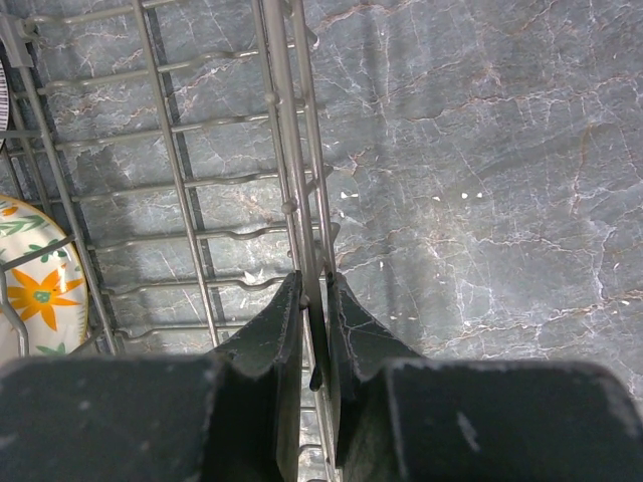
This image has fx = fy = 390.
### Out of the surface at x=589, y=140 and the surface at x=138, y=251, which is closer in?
surface at x=589, y=140

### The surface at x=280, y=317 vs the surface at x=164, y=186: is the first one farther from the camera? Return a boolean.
false

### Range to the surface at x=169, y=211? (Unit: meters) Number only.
0.219

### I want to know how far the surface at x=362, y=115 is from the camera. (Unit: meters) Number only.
0.191

